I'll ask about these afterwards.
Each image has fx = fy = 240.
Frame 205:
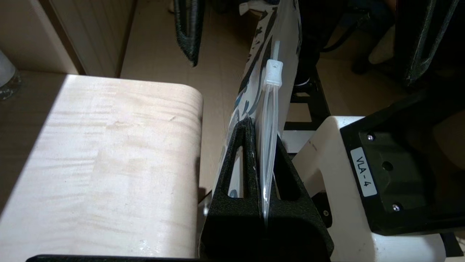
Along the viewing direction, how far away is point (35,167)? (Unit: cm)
28.4 centimeters
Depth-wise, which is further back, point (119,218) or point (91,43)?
point (91,43)
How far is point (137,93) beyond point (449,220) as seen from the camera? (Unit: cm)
22.1 centimeters
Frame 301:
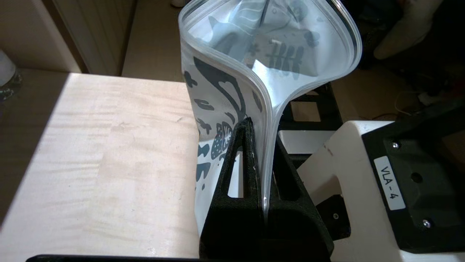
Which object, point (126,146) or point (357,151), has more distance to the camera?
point (126,146)
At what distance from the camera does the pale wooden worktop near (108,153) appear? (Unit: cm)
29.7 centimeters
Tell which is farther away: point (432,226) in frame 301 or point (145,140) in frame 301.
point (145,140) in frame 301
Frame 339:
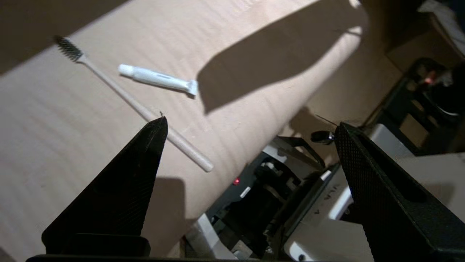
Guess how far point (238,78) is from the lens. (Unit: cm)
24.9 centimeters
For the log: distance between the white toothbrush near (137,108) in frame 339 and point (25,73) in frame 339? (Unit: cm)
9.2 centimeters
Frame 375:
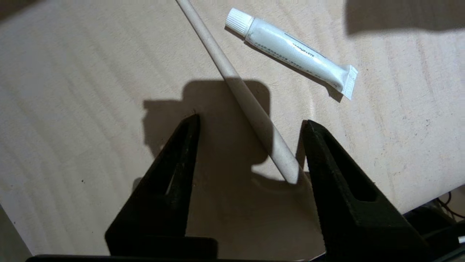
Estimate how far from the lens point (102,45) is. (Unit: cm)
11.1 centimeters
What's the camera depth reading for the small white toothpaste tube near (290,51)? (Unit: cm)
10.6 centimeters
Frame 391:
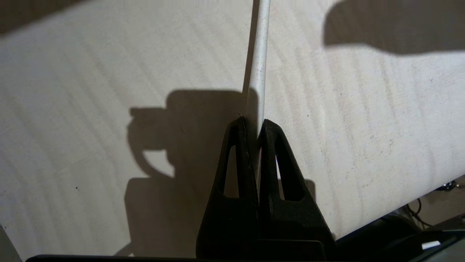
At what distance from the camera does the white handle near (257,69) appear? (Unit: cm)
13.3 centimeters
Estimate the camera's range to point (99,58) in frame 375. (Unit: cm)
11.2 centimeters
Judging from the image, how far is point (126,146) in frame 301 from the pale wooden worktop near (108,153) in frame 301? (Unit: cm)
2.3 centimeters
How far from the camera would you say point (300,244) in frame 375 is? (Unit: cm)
10.4 centimeters
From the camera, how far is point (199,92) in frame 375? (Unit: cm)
11.8 centimeters
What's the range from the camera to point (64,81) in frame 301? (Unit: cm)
33.8 centimeters
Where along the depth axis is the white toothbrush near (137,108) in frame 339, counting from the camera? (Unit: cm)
21.4 centimeters
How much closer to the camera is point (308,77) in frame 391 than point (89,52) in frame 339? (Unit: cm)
7.1 centimeters
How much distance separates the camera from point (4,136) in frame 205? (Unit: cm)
29.7 centimeters
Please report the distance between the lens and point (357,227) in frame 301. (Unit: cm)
20.7 centimeters
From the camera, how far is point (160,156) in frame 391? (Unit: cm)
13.5 centimeters
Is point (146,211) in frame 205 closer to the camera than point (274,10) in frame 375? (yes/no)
no
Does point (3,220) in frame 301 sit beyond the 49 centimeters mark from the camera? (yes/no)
no
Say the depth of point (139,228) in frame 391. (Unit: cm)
13.7 centimeters
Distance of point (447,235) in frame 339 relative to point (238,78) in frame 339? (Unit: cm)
21.1 centimeters
